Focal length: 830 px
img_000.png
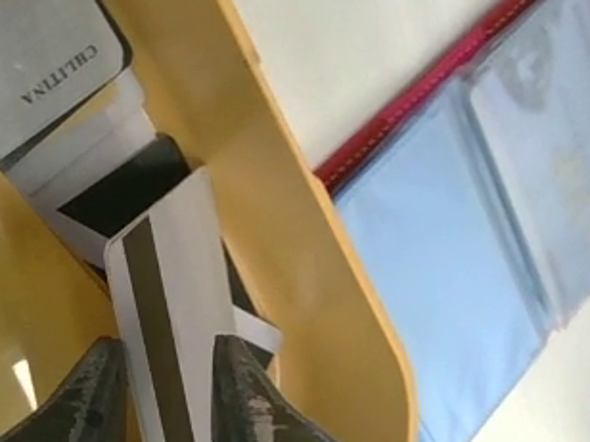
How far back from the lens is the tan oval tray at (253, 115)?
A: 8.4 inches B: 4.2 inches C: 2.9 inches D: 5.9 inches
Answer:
D: 5.9 inches
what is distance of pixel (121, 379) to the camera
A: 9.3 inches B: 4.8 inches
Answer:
B: 4.8 inches
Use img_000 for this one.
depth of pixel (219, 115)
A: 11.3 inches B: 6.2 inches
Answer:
B: 6.2 inches
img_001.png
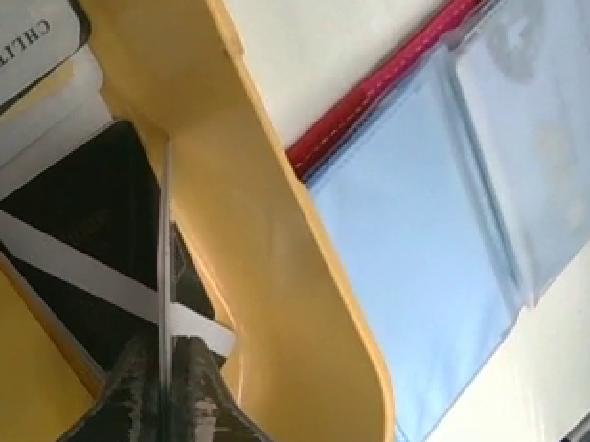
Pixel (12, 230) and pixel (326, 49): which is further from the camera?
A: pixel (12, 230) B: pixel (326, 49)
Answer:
B: pixel (326, 49)
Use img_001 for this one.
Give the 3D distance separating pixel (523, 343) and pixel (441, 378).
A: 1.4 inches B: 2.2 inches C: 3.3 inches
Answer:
B: 2.2 inches
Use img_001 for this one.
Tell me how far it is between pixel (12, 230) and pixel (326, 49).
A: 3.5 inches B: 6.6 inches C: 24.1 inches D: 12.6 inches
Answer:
A: 3.5 inches
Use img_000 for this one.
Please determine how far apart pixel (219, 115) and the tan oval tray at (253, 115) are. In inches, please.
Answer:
0.4 inches
